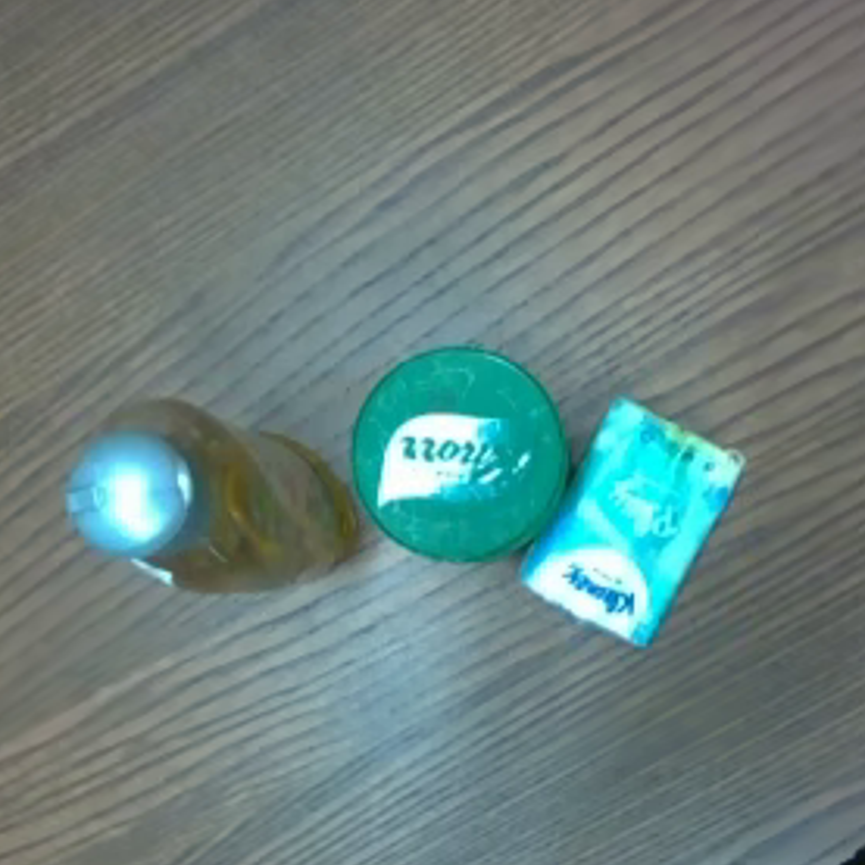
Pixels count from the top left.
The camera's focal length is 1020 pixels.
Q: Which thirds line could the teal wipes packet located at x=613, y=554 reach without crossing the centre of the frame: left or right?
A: right
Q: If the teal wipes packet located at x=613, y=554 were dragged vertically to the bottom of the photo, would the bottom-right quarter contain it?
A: yes
